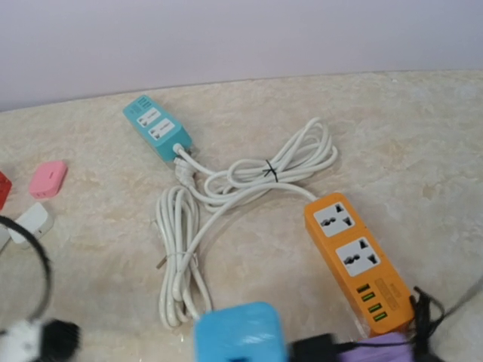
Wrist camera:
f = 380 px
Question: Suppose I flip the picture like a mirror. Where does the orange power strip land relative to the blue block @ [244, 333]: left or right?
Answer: left

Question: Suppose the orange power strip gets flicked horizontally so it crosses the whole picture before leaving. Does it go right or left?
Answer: left

